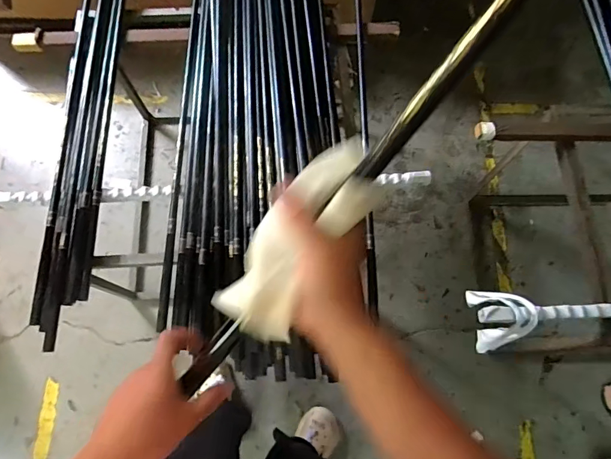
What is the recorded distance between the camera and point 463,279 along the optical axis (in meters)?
1.282

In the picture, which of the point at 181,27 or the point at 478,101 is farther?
the point at 478,101

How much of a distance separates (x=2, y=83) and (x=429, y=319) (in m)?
1.691

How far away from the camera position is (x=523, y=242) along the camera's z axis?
1323mm

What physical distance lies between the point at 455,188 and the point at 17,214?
145.9 centimetres

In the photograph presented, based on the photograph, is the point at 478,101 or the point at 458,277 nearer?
the point at 458,277

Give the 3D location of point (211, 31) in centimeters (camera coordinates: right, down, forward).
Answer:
(-21.7, -45.7, 94.5)

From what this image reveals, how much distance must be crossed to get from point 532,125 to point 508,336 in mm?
482

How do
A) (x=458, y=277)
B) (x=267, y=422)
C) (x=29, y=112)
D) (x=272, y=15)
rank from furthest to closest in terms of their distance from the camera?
(x=29, y=112), (x=458, y=277), (x=267, y=422), (x=272, y=15)

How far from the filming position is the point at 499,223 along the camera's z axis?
1.345m

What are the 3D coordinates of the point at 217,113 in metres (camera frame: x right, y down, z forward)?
(-0.192, -0.252, 0.892)

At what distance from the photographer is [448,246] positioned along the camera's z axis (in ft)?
4.350

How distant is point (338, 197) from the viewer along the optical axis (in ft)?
0.934

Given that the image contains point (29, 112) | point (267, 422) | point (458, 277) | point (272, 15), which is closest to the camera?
point (272, 15)

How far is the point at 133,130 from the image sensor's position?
4.736 ft

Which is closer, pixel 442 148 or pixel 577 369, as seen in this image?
pixel 577 369

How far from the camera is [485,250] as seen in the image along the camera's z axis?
1336mm

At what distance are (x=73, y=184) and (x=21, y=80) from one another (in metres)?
0.953

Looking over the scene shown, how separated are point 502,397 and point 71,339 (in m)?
1.248

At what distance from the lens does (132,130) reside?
4.746 ft

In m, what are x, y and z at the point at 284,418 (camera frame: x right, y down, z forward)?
(-0.059, 0.536, 1.161)

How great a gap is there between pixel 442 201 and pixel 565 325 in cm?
50.9

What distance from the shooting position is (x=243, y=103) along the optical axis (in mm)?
883
